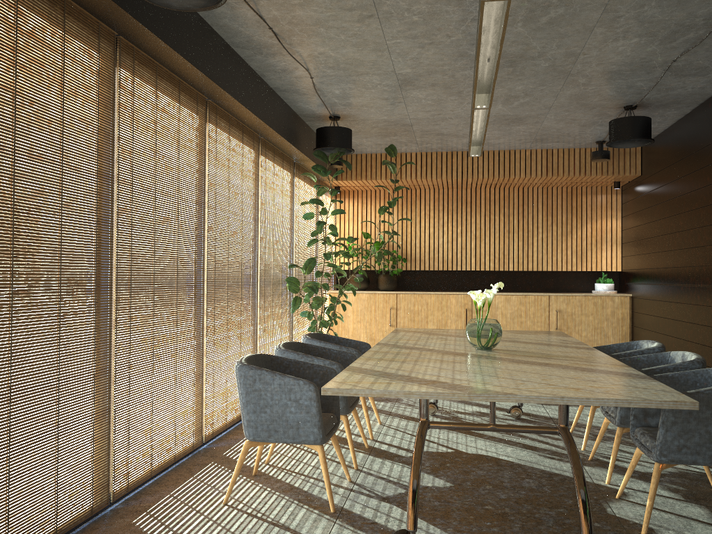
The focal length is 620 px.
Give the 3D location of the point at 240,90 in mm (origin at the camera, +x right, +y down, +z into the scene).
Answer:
(-1043, -1598, 5589)

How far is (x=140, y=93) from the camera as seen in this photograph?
14.1 ft

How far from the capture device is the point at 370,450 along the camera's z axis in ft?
17.6

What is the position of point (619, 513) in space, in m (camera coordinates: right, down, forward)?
(1.69, 1.58, 3.96)

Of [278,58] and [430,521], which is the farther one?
[278,58]

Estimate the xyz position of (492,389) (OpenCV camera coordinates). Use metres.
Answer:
(0.70, 0.63, 3.17)

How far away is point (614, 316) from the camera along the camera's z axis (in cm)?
974

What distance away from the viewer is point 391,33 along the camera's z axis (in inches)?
198

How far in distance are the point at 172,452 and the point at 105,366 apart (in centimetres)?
126

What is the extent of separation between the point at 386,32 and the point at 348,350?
110 inches

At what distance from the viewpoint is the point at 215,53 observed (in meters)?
5.00

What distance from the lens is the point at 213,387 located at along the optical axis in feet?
18.4

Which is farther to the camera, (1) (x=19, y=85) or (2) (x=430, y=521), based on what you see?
(2) (x=430, y=521)

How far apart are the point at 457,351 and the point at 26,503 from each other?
119 inches

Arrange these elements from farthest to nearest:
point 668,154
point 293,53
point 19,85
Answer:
point 668,154, point 293,53, point 19,85

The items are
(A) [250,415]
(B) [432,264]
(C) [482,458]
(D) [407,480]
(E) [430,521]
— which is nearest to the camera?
(E) [430,521]

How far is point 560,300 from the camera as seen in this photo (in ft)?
32.4

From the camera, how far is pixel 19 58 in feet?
10.2

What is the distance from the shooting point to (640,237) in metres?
9.28

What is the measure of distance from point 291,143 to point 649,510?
17.3 ft

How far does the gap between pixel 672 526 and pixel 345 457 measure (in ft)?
7.98

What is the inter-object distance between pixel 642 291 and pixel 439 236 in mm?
3374

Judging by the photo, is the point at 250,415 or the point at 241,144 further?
the point at 241,144
